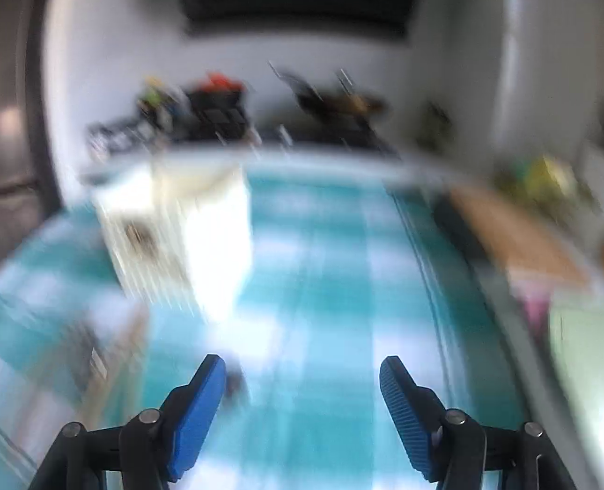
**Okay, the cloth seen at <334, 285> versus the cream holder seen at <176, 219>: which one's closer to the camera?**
cream holder

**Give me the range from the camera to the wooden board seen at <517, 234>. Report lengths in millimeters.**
379

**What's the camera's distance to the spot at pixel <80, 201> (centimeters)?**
58.8

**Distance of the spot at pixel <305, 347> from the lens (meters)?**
0.279

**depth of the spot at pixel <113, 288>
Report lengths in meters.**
0.330

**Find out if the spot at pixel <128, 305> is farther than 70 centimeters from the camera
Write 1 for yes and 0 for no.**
0

